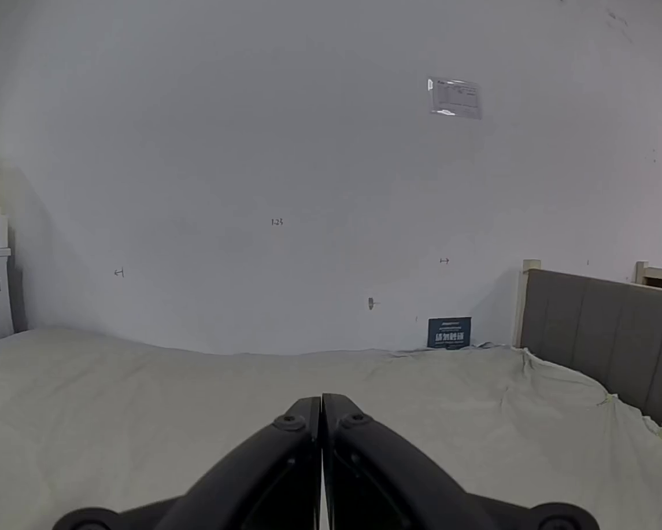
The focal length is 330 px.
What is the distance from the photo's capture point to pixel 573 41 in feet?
3.625

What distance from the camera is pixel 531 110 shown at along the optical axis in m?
1.135

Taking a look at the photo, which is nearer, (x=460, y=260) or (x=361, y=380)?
(x=361, y=380)

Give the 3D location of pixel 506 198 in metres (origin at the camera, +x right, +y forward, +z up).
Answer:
(0.693, 1.162, 0.257)

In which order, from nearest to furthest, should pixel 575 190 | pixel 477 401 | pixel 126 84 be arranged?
pixel 477 401 → pixel 126 84 → pixel 575 190

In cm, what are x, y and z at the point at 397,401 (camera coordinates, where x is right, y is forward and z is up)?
(16.4, 75.8, -33.8)

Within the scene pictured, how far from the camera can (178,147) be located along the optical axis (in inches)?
43.33

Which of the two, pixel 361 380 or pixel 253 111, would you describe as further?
pixel 253 111

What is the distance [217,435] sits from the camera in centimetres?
59.2

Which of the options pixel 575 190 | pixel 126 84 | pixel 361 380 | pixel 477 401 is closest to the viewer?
pixel 477 401

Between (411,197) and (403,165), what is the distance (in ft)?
0.393

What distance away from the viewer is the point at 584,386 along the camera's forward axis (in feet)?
2.131

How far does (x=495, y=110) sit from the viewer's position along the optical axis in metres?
1.131

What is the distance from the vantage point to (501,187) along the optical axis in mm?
1158

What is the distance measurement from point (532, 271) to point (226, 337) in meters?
1.150

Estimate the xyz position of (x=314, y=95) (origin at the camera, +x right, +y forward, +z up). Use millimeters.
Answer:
(-61, 1104, 623)

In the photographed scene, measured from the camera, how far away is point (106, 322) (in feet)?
3.748

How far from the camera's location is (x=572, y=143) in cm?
115.1

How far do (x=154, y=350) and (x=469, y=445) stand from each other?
103.8cm

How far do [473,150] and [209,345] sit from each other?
1251mm

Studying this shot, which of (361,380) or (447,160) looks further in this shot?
(447,160)

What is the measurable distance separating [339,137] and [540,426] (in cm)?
106.6

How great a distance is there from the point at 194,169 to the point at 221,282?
430 millimetres
